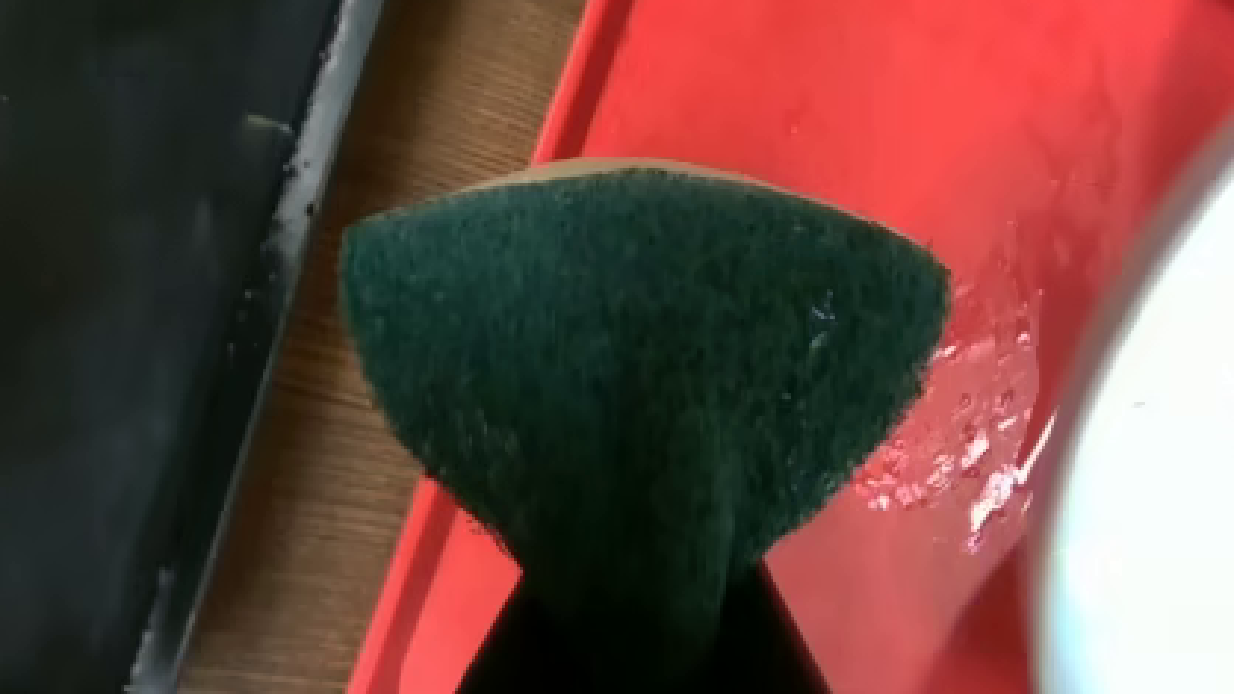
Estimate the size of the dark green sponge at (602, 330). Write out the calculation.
True size ≈ 4.1 cm
Endpoints: (444, 200), (815, 506)
Apparent size = √((815 − 444)² + (506 − 200)²) = 481 px
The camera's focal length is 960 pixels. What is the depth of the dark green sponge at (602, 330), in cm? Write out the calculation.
Depth = focal length × true size ÷ apparent size = 960 × 4.1 ÷ 481 = 8.2 cm
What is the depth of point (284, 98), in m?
0.199
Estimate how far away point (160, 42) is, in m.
0.190
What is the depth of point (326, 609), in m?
0.213
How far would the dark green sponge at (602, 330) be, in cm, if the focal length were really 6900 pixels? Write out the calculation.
Depth = focal length × true size ÷ apparent size = 6900 × 4.1 ÷ 481 = 58.8 cm
